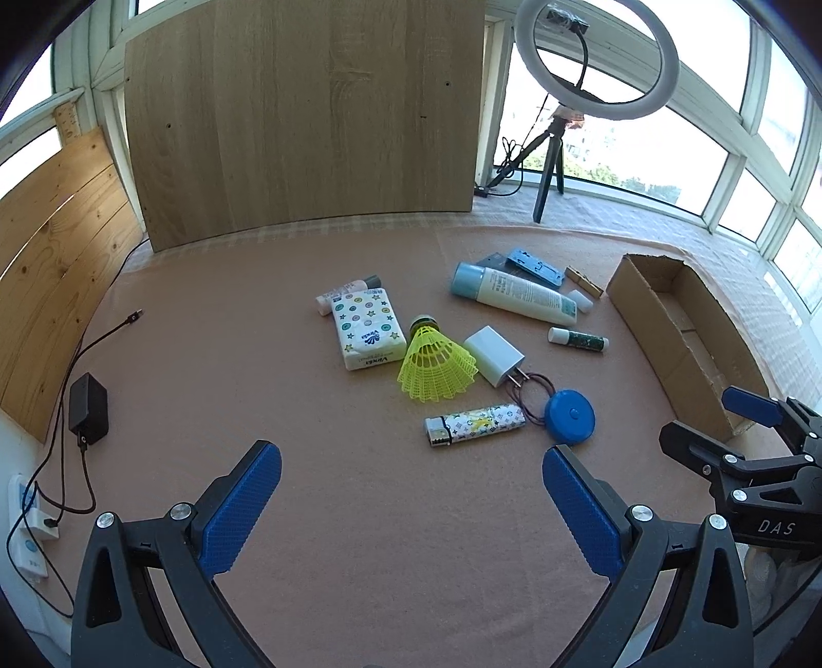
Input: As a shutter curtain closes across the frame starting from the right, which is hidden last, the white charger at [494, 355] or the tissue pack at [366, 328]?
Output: the tissue pack
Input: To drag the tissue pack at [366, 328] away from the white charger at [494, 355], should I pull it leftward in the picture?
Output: yes
